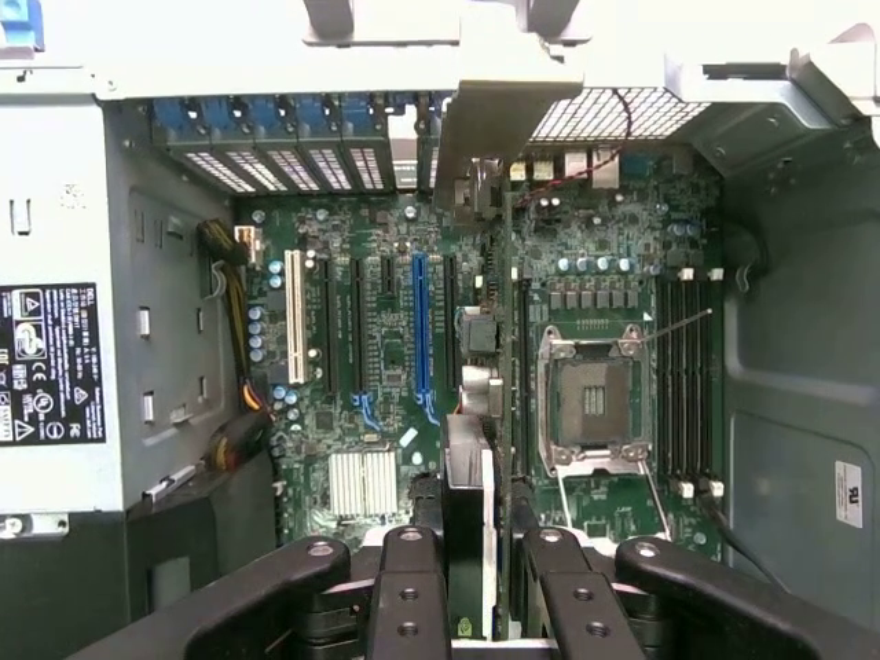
Q: To drag the CPU socket toward the centre of the photo, which way should it be pulled, left or right?
A: left
Q: Once the photo is flipped top to bottom, which side of the frame holds the CPU socket, right or left?
A: right
